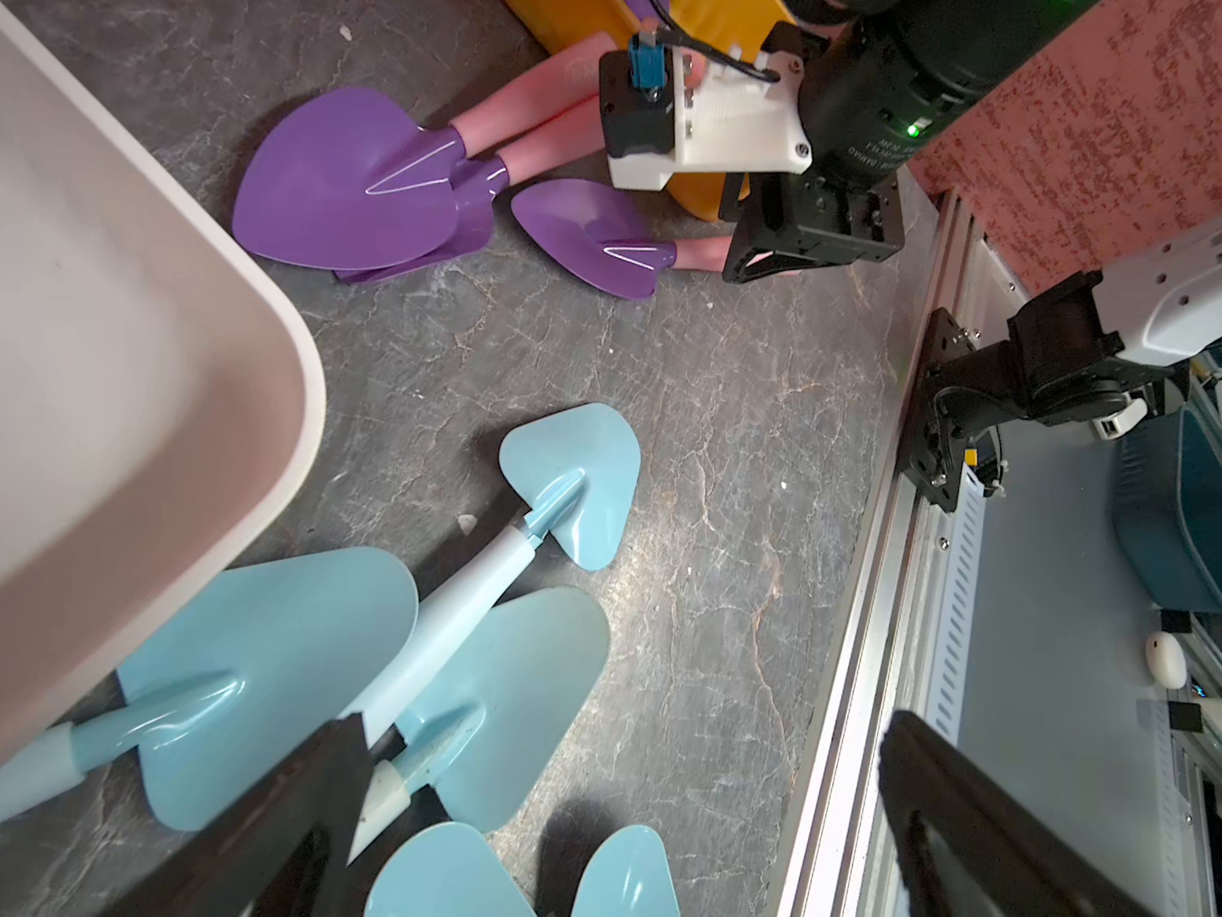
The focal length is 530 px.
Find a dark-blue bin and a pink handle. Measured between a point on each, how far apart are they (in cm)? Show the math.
Dark-blue bin: at (1173, 495), depth: about 59.8 cm
Pink handle: at (559, 81), depth: about 28.0 cm
Gap in the image plane: about 69.9 cm
Depth gap = 59.8 - 28.0 = 31.8 cm
Straight-line distance = sqrt(gap in the image plane^2 + depth gap^2) = sqrt(69.9^2 + 31.8^2) = 76.8 cm
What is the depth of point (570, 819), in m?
0.23
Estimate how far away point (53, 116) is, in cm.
15.7
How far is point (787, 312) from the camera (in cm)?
41.1
